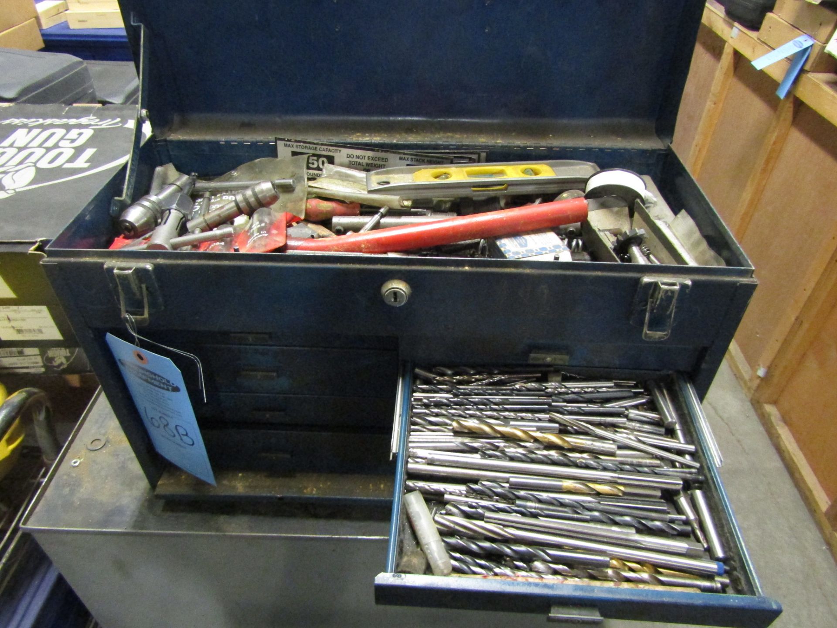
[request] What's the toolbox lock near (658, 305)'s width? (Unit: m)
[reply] approximately 0.030 m
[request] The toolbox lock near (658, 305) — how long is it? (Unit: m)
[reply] approximately 0.049 m
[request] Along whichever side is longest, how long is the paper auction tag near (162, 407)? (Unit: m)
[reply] approximately 0.150 m
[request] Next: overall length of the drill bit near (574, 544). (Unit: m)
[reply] approximately 0.195 m
